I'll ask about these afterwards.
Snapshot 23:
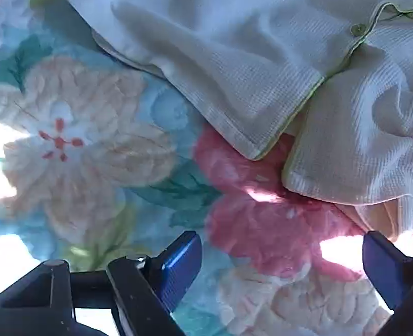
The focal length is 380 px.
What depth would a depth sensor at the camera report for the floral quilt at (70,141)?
26.8 centimeters
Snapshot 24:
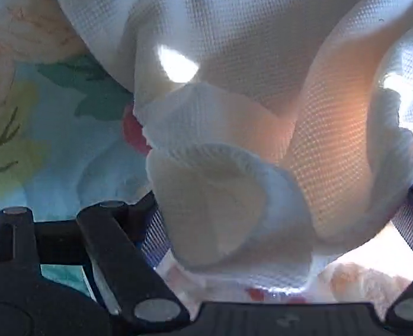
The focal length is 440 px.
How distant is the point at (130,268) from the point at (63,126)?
14.5 centimeters
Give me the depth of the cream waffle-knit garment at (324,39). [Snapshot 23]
30.5 centimeters
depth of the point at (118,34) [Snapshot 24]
21.5 centimeters
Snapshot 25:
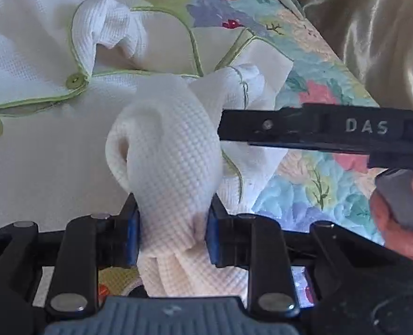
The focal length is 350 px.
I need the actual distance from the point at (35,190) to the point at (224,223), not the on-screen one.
13.3 centimeters
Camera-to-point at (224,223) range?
10.8 centimeters
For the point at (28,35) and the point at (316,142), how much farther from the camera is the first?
6.2 centimeters
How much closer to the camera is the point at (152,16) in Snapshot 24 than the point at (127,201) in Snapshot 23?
3.7 centimeters
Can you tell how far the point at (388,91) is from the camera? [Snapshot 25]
71.9 centimeters
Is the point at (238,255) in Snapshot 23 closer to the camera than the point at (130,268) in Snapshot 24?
no
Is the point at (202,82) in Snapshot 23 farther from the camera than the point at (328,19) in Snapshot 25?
no
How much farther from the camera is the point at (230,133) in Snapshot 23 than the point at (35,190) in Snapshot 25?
8.1 centimeters
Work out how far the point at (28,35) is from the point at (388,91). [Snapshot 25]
74.2 centimeters
